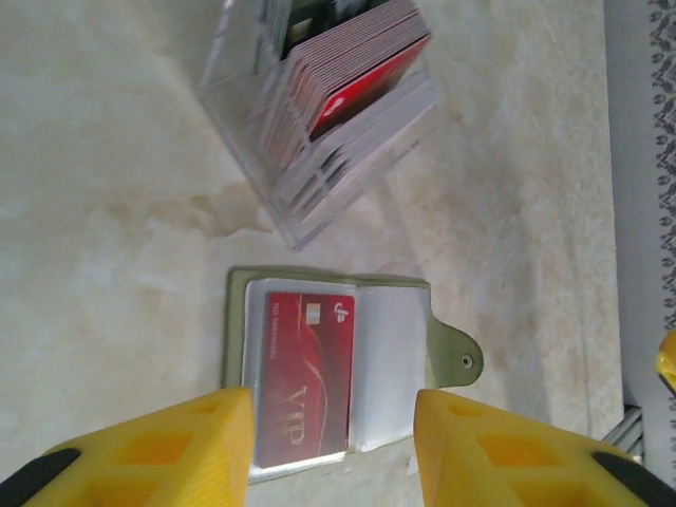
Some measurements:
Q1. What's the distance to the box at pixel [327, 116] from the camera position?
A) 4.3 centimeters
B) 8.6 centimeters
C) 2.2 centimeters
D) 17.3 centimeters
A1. D

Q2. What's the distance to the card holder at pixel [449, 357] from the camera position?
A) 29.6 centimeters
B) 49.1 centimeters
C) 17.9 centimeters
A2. A

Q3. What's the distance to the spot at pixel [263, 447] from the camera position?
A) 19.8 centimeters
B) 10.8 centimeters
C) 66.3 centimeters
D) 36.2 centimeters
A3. A

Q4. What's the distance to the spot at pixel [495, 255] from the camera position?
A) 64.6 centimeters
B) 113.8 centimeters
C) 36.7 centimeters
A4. C

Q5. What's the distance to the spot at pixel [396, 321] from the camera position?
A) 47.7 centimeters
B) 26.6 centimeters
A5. B

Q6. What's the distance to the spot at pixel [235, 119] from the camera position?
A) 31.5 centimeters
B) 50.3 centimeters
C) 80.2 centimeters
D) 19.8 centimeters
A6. D

